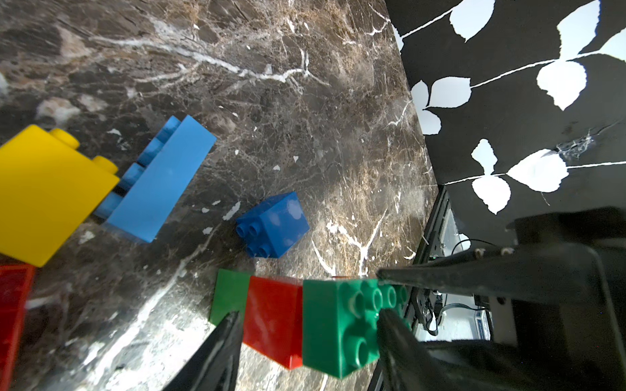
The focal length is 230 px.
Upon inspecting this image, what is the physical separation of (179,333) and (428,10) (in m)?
0.72

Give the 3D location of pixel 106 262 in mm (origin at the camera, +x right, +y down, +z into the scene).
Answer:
(-106, 32, 113)

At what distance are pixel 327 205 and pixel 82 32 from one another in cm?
21.9

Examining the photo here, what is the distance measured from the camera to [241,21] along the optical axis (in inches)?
7.83

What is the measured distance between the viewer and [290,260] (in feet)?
0.68

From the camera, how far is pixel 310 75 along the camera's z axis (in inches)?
10.41

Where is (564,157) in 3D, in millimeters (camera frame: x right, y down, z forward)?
(562, -79, 525)

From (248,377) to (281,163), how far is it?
0.16 metres

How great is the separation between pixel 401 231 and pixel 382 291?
12.07 inches

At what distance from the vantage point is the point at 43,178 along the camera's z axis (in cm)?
8.0

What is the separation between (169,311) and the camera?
131mm

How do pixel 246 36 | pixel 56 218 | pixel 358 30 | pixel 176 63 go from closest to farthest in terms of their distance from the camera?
pixel 56 218, pixel 176 63, pixel 246 36, pixel 358 30

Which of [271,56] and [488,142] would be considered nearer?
[271,56]

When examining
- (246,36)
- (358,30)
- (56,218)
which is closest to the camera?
(56,218)

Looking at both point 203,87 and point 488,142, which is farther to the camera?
point 488,142

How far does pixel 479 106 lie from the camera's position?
56.3 centimetres

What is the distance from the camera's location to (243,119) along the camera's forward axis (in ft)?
0.61

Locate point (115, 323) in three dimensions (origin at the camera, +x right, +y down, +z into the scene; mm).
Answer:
(-101, 61, 113)

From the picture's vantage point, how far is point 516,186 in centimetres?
59.3

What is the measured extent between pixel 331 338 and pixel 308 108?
0.718 ft

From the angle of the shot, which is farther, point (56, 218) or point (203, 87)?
point (203, 87)

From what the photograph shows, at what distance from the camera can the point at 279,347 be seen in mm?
101

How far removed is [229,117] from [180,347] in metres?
0.15
